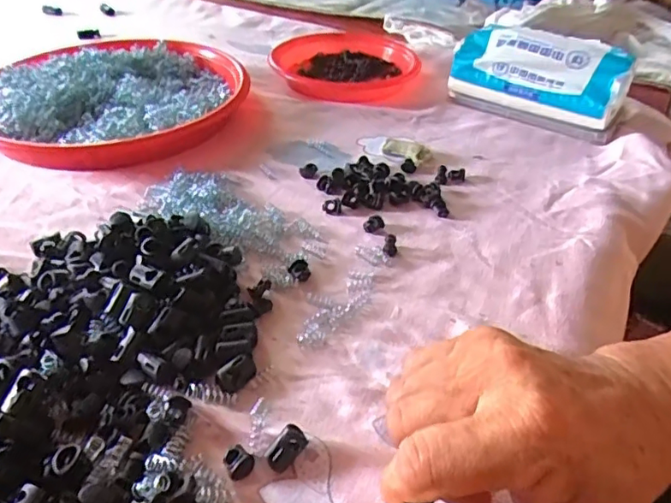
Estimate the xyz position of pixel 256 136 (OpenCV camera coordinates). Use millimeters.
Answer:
(-74, -107, 510)

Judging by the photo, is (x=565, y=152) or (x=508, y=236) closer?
(x=508, y=236)

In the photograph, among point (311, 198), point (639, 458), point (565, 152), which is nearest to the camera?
point (639, 458)

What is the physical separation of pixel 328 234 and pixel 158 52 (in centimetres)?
36.4

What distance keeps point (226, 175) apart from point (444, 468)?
31.6cm

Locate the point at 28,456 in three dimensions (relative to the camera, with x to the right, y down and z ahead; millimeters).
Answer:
(-135, 90, 240)

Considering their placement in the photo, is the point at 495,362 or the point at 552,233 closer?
the point at 495,362

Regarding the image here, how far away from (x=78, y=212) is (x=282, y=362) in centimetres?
21.1

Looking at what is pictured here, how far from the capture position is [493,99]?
1.887ft

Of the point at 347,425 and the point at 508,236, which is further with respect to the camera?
the point at 508,236

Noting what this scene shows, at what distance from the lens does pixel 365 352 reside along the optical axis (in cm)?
30.4

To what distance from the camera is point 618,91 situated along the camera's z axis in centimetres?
50.5

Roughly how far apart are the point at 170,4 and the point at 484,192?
24.82 inches

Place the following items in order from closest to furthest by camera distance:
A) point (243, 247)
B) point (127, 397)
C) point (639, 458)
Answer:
point (639, 458)
point (127, 397)
point (243, 247)

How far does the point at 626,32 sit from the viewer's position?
0.784 metres

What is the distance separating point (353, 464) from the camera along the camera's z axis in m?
0.250

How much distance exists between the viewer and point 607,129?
0.528 meters

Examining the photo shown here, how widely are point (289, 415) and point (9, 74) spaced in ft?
1.500

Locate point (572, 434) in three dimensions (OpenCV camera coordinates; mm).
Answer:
(78, 60, 180)

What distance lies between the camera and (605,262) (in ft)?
1.246

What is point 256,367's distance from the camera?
28.8cm

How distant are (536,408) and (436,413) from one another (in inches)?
1.45

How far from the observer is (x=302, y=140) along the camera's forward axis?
50.9cm
